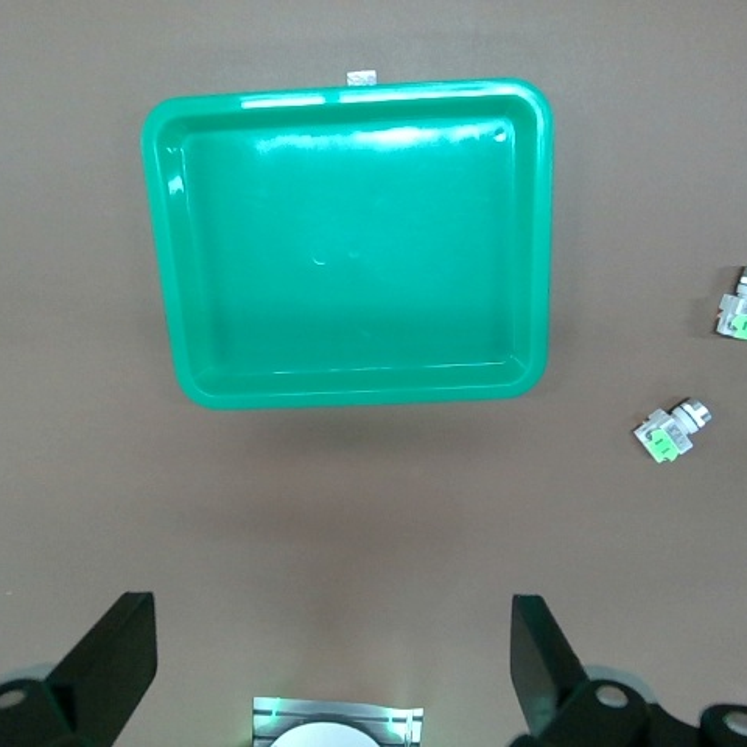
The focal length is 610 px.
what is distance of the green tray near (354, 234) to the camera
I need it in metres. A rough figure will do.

The camera is 0.53 metres from the green tray near (354, 234).

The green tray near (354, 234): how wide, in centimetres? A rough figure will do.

I'd put it at 33 centimetres.

